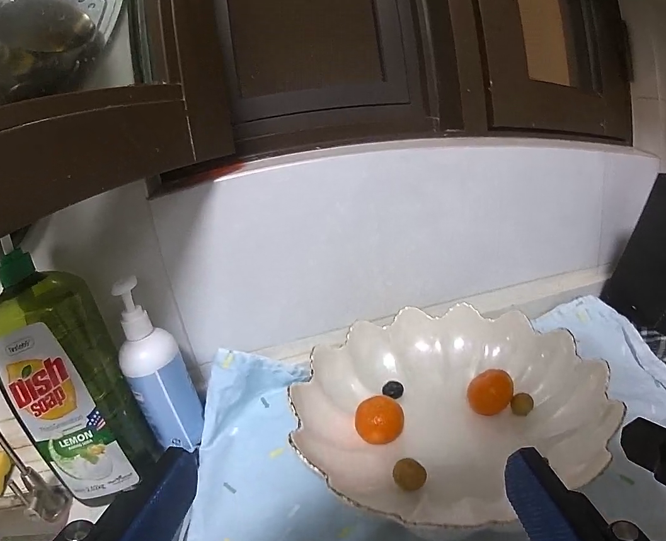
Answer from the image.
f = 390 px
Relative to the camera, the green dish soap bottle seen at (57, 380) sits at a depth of 24.1 centimeters.
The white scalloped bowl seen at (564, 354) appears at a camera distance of 32.5 centimeters.
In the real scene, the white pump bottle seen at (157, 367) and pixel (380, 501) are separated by 21.6 centimeters, point to point.
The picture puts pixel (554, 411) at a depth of 30.0 centimeters.
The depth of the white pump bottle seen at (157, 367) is 30.6 centimeters.
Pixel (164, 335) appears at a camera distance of 32.5 centimeters.
